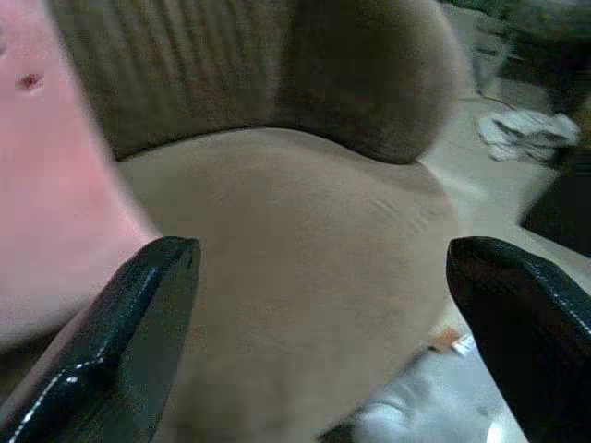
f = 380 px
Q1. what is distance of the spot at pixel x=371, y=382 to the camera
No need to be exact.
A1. 0.46 m

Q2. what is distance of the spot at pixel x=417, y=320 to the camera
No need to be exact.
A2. 0.51 m

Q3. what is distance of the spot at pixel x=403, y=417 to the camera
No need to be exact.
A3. 0.45 m

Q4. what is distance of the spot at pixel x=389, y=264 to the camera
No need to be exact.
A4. 0.53 m

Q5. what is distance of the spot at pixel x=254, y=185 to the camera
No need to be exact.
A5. 0.60 m

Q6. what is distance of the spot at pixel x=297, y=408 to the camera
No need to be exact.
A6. 0.41 m

